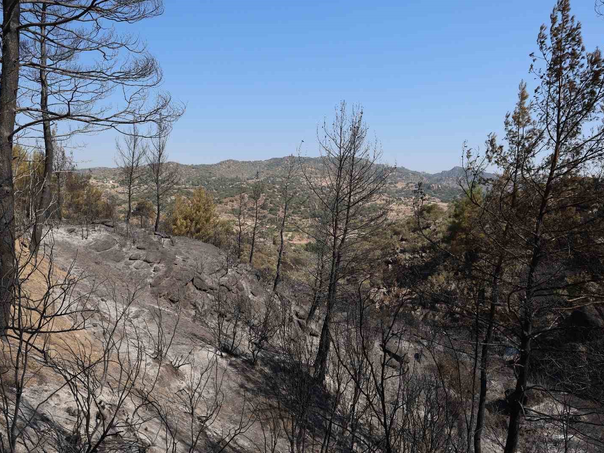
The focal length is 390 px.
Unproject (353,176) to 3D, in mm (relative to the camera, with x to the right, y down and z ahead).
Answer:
(1388, -1365, 10620)

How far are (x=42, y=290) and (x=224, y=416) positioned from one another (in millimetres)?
4445

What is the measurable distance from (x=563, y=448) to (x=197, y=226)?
21.7 m

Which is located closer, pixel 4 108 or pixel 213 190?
pixel 4 108

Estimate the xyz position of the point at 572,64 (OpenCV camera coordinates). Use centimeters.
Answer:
(441, -265, 647)

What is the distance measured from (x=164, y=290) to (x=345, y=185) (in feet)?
22.2

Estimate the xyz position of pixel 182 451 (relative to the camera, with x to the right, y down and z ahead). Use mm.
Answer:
(-1597, 3001, 5086)

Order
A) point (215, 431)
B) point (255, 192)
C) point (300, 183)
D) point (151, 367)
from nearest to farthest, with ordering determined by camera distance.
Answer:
point (215, 431) < point (151, 367) < point (255, 192) < point (300, 183)

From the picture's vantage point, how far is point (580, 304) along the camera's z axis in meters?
5.80

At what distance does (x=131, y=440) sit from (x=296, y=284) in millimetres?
13865

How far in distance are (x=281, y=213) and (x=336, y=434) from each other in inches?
1856

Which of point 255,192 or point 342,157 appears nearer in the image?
point 342,157

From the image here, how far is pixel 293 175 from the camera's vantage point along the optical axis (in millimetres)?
24855

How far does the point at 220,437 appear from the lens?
618 centimetres

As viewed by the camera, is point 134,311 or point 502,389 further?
point 502,389

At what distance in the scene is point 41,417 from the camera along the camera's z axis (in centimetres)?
421

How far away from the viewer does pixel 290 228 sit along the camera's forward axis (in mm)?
46763

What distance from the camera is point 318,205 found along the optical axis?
13.4m

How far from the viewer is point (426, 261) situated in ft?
83.6

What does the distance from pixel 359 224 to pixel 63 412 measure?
805 centimetres

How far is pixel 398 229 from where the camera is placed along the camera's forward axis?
35.7 metres

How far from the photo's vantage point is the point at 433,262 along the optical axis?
23.1m

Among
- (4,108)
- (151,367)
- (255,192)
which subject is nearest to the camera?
(4,108)
